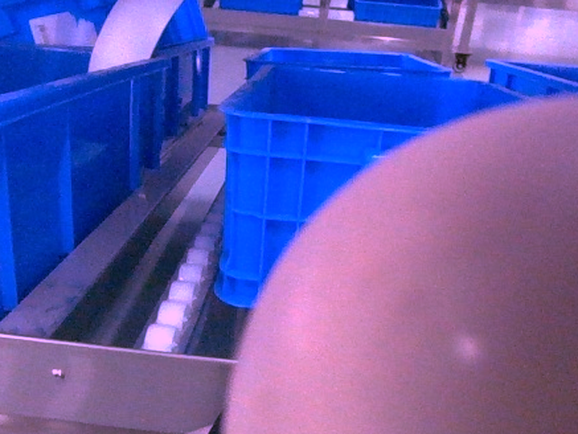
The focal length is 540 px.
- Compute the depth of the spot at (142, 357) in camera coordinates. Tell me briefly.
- Estimated at 0.358 metres.
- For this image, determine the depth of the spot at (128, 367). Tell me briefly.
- The camera is 0.363 metres from the spot at (128, 367).
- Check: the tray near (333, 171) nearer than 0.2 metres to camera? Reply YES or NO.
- NO
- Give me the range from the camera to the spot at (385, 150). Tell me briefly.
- 0.409 metres, roughly.
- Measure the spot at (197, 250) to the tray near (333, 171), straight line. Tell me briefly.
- 0.208 metres
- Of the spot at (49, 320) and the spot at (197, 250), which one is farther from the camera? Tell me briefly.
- My answer is the spot at (197, 250).
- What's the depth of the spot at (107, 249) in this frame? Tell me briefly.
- Around 0.510 metres.
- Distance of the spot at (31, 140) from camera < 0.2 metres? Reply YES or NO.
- NO
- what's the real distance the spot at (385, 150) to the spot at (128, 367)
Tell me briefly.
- Close to 0.244 metres.
